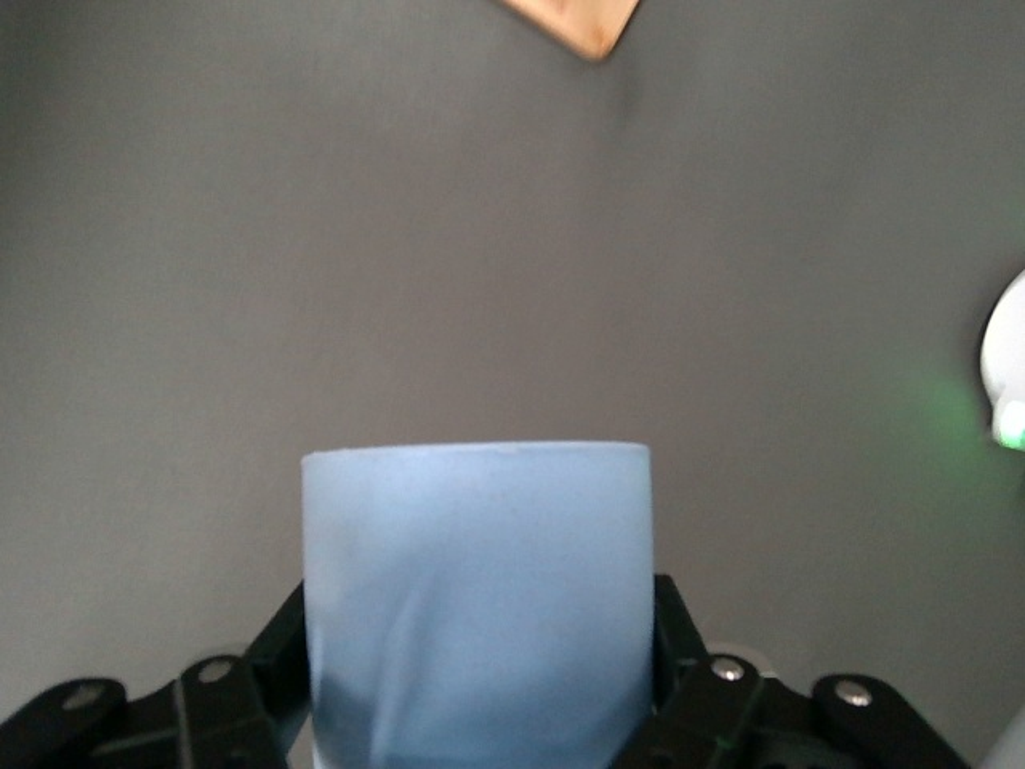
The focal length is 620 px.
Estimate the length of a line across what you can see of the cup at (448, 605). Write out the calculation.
Real size ≈ 7.0 cm
Edge pixels: (306, 605), (652, 605)
Size in the image = 652 − 306 = 346 px
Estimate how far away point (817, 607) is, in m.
0.56
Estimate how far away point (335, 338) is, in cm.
48.9
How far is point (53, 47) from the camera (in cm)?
43.5
